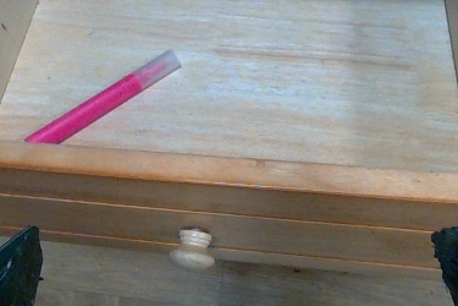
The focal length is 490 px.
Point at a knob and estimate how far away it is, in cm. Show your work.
Position in the image: (193, 255)
Edges: (192, 229), (192, 268)
Span in the image = 268 - 229 = 39 px
Real span ≈ 2.0 cm
Distance = focal length × real span / span in the image = 490 × 2.0 / 39 = 25.1 cm
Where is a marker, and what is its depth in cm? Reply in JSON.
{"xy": [82, 116], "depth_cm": 34.0}
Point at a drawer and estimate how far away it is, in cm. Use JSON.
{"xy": [347, 111], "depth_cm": 33.0}
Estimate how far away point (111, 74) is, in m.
0.36
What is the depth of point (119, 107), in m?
0.35
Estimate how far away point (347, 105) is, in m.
0.33
